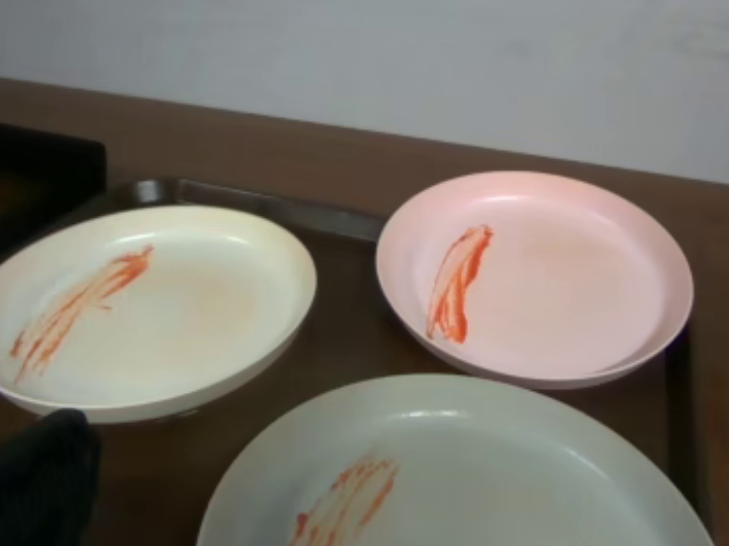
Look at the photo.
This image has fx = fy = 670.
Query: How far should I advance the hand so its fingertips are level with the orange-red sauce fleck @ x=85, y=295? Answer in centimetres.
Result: About 26.7 centimetres
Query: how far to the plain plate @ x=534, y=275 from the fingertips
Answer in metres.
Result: About 0.340 metres
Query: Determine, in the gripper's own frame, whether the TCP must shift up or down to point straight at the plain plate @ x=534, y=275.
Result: Down
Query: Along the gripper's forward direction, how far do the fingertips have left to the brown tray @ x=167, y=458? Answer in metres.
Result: About 0.153 metres
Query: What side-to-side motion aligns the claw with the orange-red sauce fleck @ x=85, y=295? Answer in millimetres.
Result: Left by 198 millimetres
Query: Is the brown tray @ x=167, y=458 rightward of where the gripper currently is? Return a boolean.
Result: False
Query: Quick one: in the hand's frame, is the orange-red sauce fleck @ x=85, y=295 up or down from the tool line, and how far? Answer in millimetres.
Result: Down by 147 millimetres
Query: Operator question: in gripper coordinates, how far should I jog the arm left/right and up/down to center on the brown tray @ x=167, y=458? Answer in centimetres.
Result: Left by 11.2 centimetres, down by 16.0 centimetres
